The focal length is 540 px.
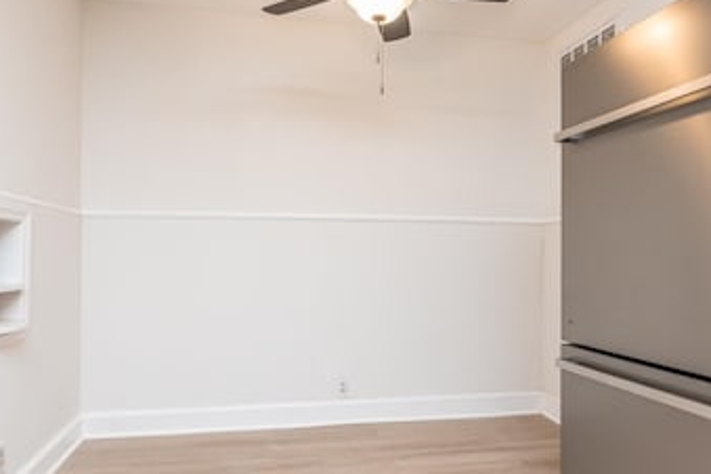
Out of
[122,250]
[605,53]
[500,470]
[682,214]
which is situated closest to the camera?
[682,214]

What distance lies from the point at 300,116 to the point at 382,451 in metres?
2.01

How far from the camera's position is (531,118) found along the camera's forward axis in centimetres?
365

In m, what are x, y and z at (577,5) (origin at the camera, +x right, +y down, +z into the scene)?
(1.26, -1.30, 3.15)

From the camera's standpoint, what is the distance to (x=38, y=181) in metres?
2.49

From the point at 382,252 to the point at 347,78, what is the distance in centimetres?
110

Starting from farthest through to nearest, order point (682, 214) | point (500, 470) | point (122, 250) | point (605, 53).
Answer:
1. point (122, 250)
2. point (500, 470)
3. point (605, 53)
4. point (682, 214)

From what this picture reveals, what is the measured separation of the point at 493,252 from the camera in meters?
3.55

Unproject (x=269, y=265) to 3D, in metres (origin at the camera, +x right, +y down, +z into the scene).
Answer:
(-0.52, 0.18, 3.30)

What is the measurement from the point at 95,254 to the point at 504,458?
2.51 m

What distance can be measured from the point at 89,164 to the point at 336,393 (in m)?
1.97

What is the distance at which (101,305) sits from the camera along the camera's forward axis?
3.12m

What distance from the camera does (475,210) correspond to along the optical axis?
3547 mm

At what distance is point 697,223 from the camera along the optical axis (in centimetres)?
142

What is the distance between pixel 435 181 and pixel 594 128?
1.75m

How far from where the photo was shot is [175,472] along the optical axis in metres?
2.54

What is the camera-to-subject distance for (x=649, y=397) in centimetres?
153

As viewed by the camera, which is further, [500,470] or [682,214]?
[500,470]

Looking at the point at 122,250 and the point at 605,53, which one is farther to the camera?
the point at 122,250

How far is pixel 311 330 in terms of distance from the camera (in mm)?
3312

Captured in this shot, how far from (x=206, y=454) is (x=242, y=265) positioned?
1079mm

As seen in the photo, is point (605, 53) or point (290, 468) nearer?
point (605, 53)

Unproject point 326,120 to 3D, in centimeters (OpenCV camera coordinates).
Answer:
(-18, -70, 340)
